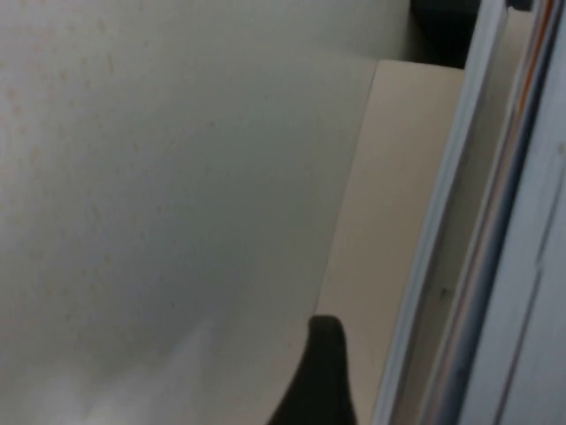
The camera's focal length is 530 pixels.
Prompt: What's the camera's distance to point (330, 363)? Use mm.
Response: 90 mm.

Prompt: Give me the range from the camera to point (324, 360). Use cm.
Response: 9.1 cm.

